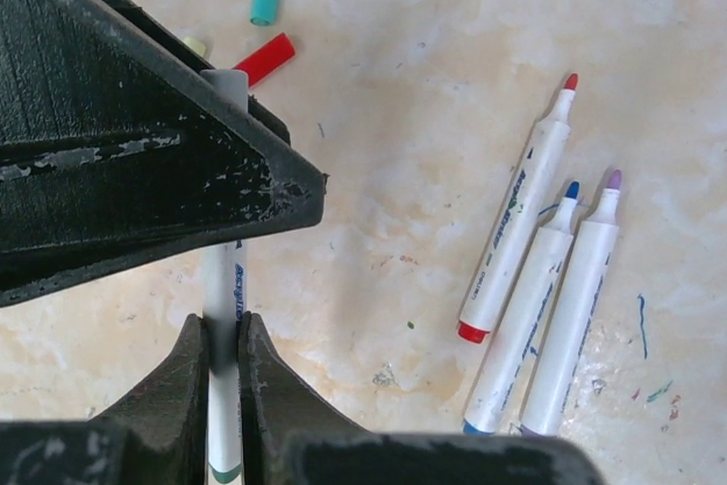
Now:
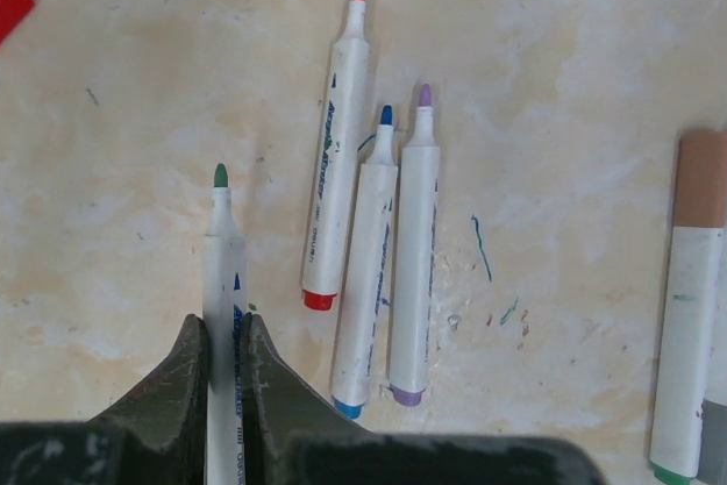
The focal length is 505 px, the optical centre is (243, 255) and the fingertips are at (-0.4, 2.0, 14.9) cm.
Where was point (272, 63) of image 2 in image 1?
[477, 129]
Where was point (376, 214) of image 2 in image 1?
[543, 272]
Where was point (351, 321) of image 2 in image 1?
[498, 358]
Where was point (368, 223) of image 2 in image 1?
[533, 278]
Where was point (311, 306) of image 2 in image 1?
[463, 336]
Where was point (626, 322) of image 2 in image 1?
out of view
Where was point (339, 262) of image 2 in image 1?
[498, 305]
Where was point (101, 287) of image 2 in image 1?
[289, 278]
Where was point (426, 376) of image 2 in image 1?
[558, 426]
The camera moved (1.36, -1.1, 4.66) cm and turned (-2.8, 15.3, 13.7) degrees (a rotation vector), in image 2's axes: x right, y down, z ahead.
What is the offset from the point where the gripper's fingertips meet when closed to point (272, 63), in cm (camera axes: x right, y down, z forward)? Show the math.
Match in image 1: (477, 129)
Lens distortion: small, but the parallax is too slight for a reliable depth
Depth by eye ≈ 17.7 cm
Right of the camera = (x − centre x) × depth / focal length = (272 − 243) × 17.7 / 505 = 1.0 cm
Down from the camera = (y − centre y) × depth / focal length = (63 − 255) × 17.7 / 505 = -6.7 cm
From the fingertips = (right, down, depth) − fingertips = (1.0, -6.7, 17.7) − (-0.4, 2.0, 14.9) = (1.4, -8.7, 2.8) cm
Is that point where the fingertips would close? no
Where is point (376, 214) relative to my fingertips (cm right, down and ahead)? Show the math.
Match in image 1: (543, 272)
Lens distortion: small
Without the rotation = (543, 272) rotated by (2.8, -15.3, -13.7) degrees = (377, 198)
Parallax in y = 198 − 214 = -16 px
Pixels from centre = 198 − 255 = -57 px
Depth = (focal length × move down − pixels from centre × move ahead) / parallax = (505 × (-1.1) − (-57) × 4.66) / (-16) = (-555.5 − (-265.62)) / (-16) = -289.88 / (-16) = 18.1 cm
Right of the camera = (x − centre x) × depth / focal length = (376 − 243) × 18.1 / 505 = 4.8 cm
Down from the camera = (y − centre y) × depth / focal length = (214 − 255) × 18.1 / 505 = -1.5 cm
From the fingertips = (right, down, depth) − fingertips = (4.8, -1.5, 18.1) − (-0.4, 2.0, 14.9) = (5.2, -3.5, 3.2) cm
Is that point where the fingertips would close? no
